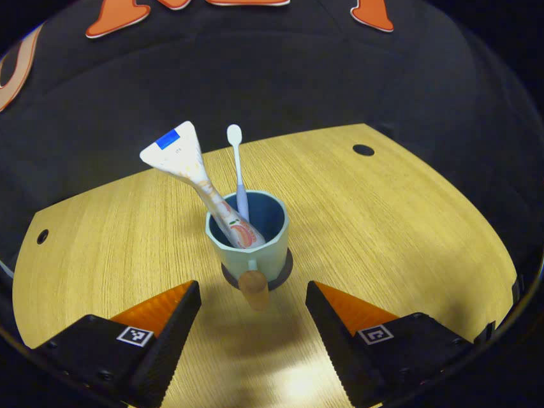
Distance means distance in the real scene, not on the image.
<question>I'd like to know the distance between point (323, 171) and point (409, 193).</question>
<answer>197 millimeters</answer>
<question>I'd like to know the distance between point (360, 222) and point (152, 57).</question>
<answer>494 millimeters</answer>
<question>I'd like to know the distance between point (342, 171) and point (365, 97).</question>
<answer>296 millimeters</answer>
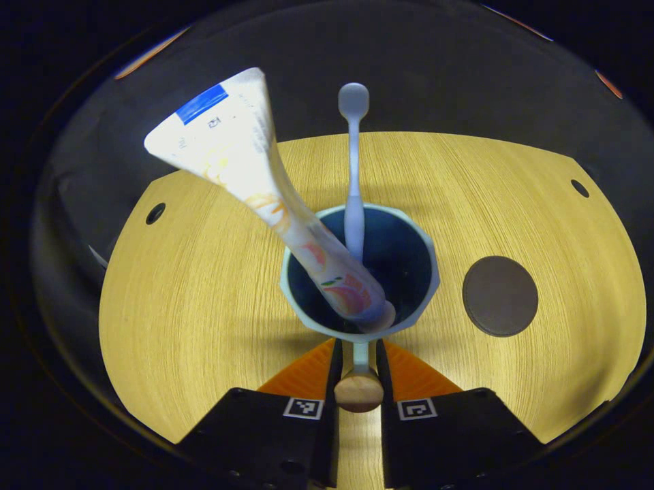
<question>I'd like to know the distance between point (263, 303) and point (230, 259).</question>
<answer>90 millimeters</answer>
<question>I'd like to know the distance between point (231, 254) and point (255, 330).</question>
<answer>124 millimeters</answer>
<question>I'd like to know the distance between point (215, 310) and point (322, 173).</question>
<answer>283 millimeters</answer>
